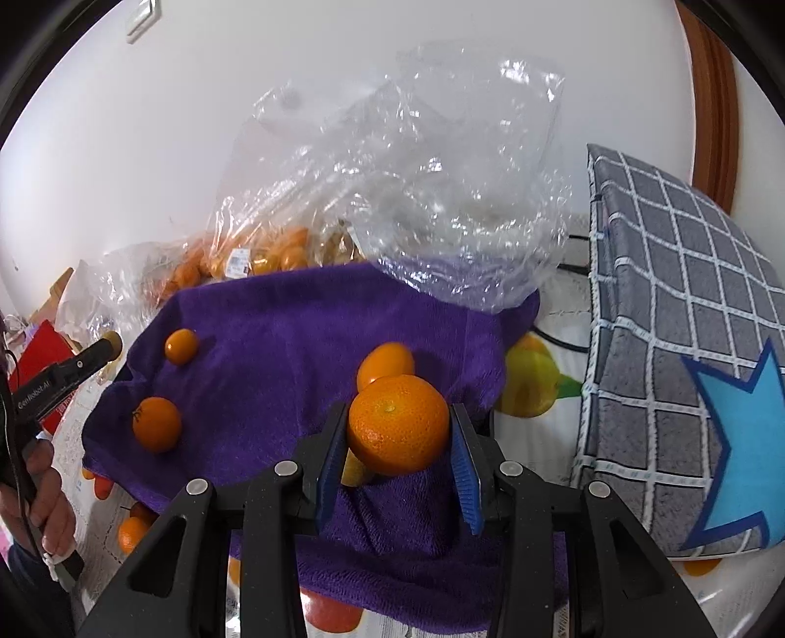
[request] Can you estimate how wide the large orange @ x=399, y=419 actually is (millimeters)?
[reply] Approximately 36mm.
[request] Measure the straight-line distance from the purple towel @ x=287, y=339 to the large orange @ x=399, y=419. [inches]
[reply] Approximately 6.3in.
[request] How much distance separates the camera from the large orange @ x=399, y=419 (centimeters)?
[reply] Approximately 10.0cm.
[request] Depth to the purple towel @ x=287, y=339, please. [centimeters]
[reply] Approximately 23.0cm.
